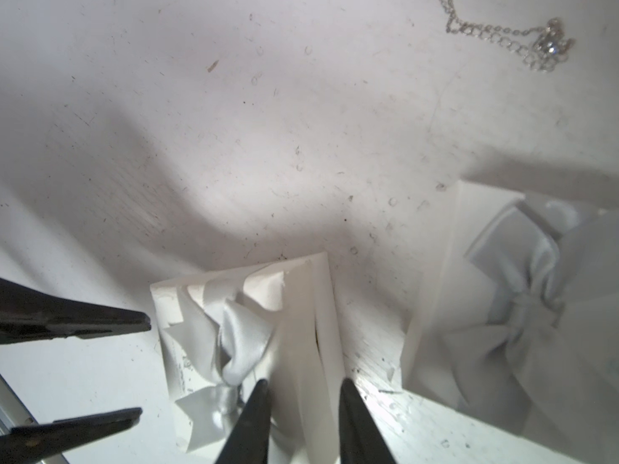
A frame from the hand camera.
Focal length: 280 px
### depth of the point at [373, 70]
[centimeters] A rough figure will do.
About 14 centimeters

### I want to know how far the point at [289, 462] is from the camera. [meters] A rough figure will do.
About 0.09 meters

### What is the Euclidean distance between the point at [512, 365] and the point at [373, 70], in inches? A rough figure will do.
About 5 inches

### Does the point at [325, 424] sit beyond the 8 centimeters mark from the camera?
Yep

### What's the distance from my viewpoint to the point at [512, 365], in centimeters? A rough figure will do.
About 9 centimeters

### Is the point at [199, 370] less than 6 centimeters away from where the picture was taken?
Nope

